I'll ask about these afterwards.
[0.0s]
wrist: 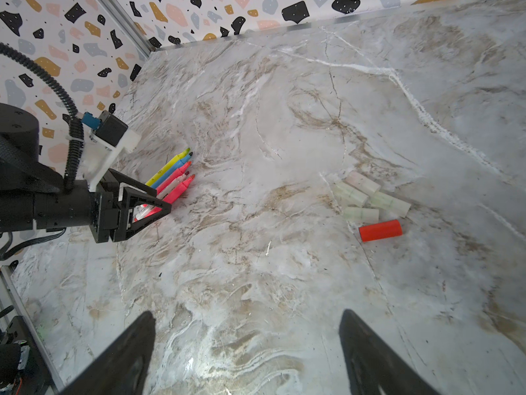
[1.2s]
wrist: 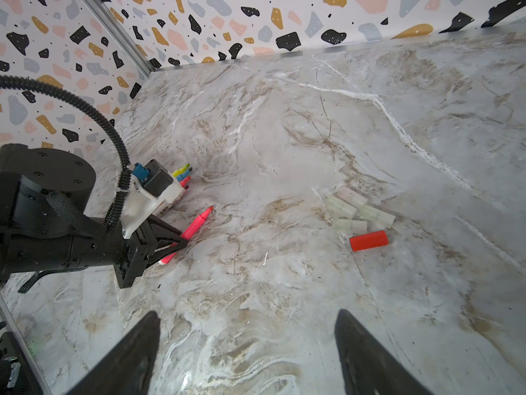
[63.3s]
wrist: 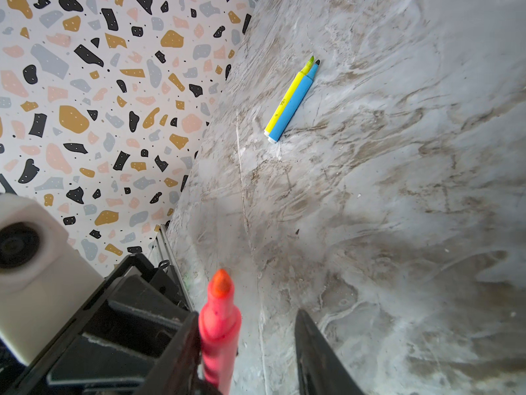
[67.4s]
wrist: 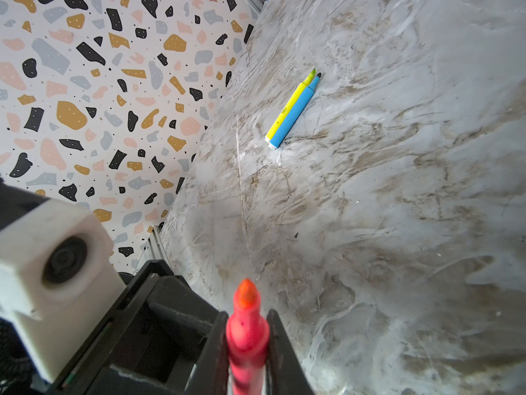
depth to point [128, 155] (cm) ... 60.0
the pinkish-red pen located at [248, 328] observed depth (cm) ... 6.6
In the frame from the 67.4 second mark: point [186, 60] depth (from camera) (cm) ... 62.2
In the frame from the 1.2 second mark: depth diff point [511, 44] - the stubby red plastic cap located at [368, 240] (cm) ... 5.9
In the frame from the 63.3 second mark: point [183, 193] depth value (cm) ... 62.0
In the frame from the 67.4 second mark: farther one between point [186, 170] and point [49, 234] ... point [186, 170]
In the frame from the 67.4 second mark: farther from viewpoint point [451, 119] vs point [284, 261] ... point [284, 261]
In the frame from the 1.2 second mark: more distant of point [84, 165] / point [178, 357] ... point [178, 357]
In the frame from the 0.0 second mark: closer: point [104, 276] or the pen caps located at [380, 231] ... pen caps located at [380, 231]
